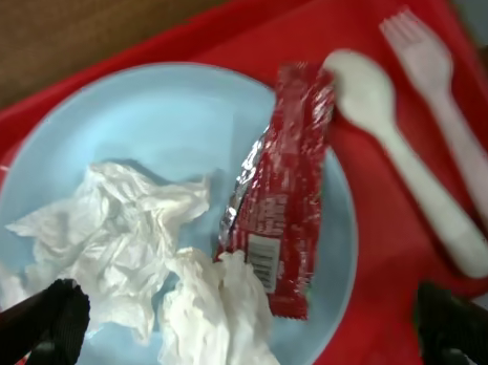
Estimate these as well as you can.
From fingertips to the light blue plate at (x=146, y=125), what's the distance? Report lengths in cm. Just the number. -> 12.6
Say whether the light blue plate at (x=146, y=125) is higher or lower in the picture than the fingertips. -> higher
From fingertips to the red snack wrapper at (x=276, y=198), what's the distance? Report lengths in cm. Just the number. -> 8.1
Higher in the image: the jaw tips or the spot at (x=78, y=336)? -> the jaw tips
